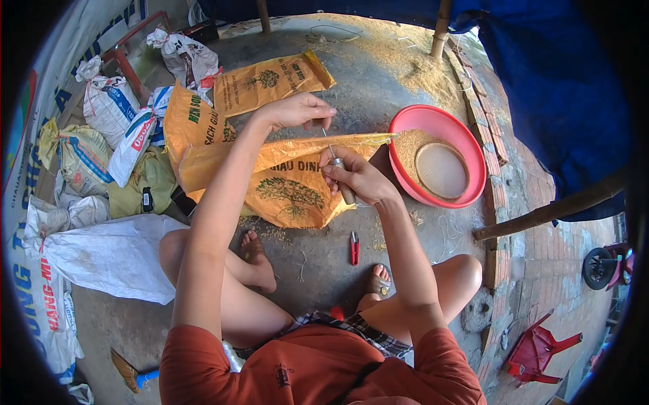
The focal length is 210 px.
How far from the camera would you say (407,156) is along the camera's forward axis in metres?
0.80

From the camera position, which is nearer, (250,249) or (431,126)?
(250,249)

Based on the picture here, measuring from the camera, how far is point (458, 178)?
0.79 meters

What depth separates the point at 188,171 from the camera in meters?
0.33

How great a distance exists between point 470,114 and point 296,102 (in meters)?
1.18

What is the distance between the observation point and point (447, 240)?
733 mm

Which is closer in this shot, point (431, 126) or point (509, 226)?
point (509, 226)

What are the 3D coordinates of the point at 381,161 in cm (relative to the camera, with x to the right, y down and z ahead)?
(24.2, -16.3, 82.0)

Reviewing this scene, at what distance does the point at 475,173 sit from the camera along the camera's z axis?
28.43 inches

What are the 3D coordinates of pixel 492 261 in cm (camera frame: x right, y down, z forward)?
(73.2, 25.6, 64.3)

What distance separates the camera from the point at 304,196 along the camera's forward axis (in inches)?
21.41

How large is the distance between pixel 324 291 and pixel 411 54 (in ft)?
5.26

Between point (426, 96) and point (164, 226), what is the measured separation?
143.7 cm

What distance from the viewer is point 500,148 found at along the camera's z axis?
81.6 cm

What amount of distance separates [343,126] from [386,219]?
0.66 meters

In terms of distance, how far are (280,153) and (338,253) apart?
0.48 meters

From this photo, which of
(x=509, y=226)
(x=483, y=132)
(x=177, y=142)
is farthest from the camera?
(x=483, y=132)

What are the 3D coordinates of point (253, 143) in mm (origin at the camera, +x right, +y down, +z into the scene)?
(-98, -83, 275)

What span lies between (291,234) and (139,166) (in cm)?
78.0

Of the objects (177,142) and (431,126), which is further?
(431,126)

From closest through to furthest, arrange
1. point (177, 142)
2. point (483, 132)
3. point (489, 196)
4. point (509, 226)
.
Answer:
point (177, 142) → point (509, 226) → point (489, 196) → point (483, 132)

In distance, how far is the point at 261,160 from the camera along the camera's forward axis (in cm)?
32.8

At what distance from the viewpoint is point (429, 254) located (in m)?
0.72
